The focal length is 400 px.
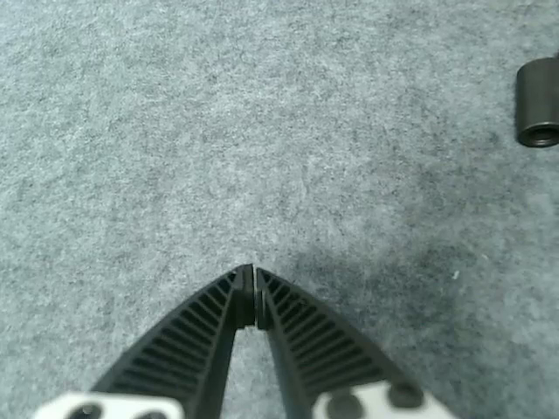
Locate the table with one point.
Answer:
(175, 131)

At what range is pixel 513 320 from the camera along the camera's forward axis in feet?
0.534

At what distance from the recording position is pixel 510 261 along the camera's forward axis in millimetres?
169

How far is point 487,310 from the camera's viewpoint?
165 mm

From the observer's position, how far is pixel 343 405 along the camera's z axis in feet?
0.253

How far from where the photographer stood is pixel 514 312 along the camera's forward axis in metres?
0.163

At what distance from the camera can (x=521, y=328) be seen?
0.530 feet
